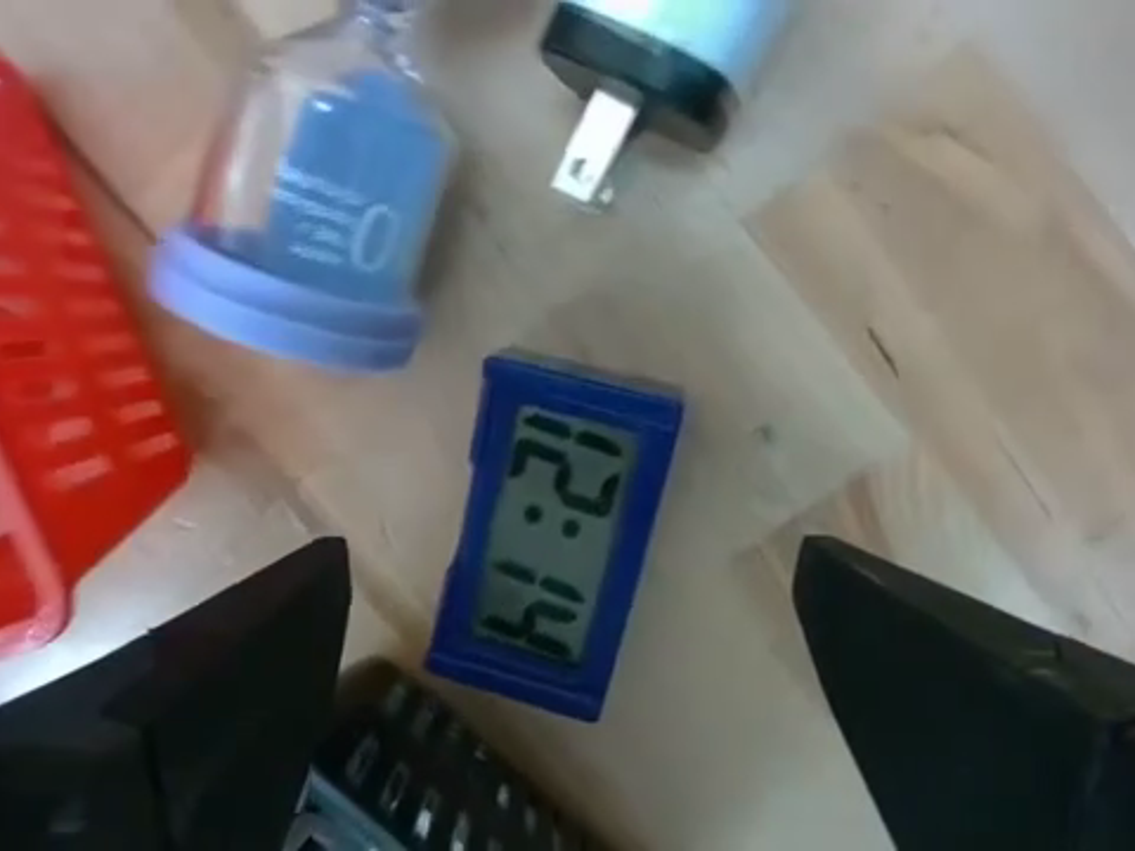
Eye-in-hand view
How much jaw opening does the small blue digital clock at x=552, y=561 require, in millimeters? 31
Can you see whether the white plug at x=656, y=57 or the small blue digital clock at x=552, y=561 is farther from the camera? small blue digital clock
What's the span of the small blue digital clock at x=552, y=561 along its longest direction, in millimeters? 61
